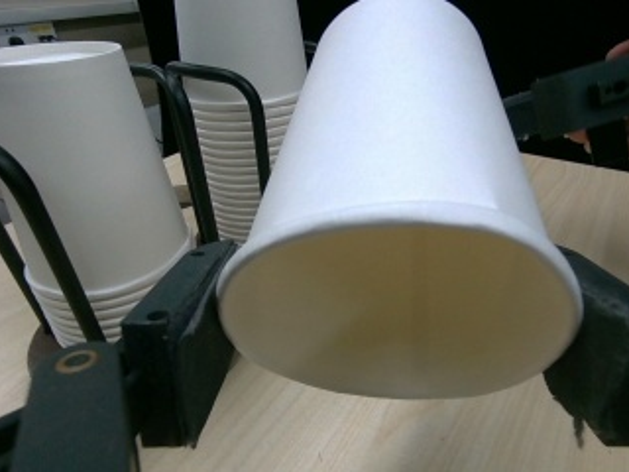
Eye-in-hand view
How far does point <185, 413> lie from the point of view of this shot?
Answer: 7.1 centimetres.
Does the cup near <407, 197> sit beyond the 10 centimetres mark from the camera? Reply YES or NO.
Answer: NO.
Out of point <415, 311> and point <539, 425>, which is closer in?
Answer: Point <415, 311>.
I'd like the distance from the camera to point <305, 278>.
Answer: 6.3 centimetres.
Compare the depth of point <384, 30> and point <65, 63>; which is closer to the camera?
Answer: Point <384, 30>.
